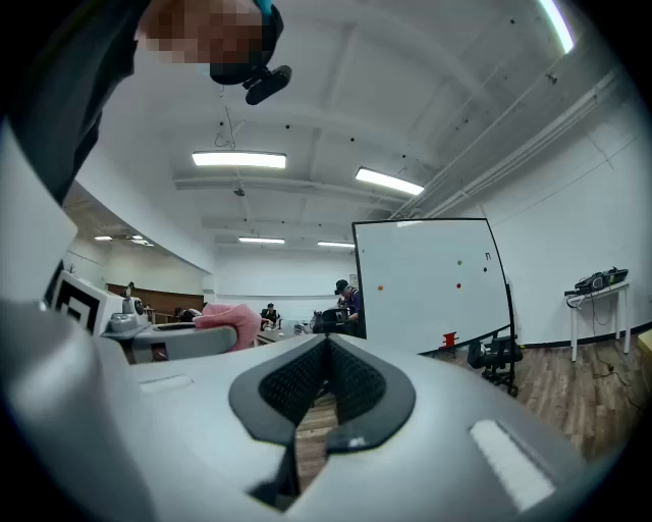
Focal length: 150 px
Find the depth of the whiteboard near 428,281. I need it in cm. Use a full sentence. The whiteboard near 428,281 appears at a camera distance of 86.0 cm.
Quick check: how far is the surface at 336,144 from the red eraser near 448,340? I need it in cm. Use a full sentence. Taking depth into account, the surface at 336,144 and the red eraser near 448,340 are 286.2 cm apart.
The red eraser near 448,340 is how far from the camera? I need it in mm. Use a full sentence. From the lens, the red eraser near 448,340 is about 741 mm away.
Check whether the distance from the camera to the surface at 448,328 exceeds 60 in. Nope
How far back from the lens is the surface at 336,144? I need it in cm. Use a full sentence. The distance between the lens and the surface at 336,144 is 221.3 cm.
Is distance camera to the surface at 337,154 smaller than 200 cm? Nope
